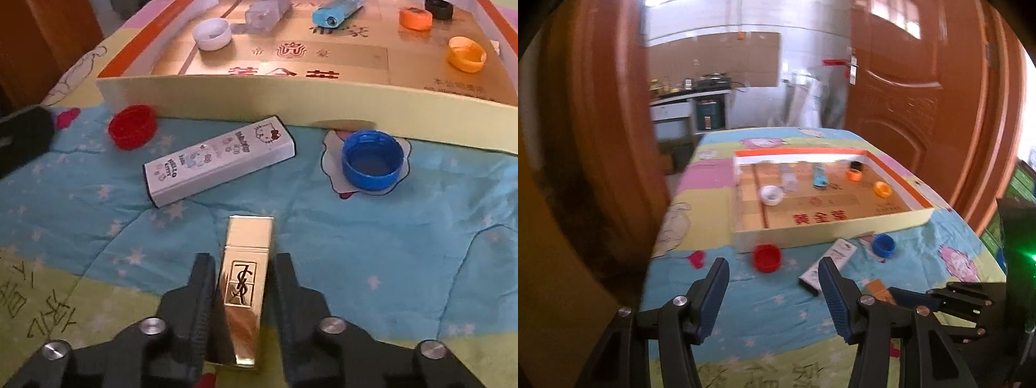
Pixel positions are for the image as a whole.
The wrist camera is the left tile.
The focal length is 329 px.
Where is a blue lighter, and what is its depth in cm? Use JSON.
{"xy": [337, 12], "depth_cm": 23.4}
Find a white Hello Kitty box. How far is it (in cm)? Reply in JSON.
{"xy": [221, 160], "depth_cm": 16.0}
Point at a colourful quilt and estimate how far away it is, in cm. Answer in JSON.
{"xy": [438, 240], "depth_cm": 12.2}
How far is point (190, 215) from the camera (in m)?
0.154
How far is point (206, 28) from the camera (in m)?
0.240
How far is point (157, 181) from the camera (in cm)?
15.7
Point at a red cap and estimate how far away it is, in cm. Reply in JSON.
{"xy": [132, 127], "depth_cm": 19.5}
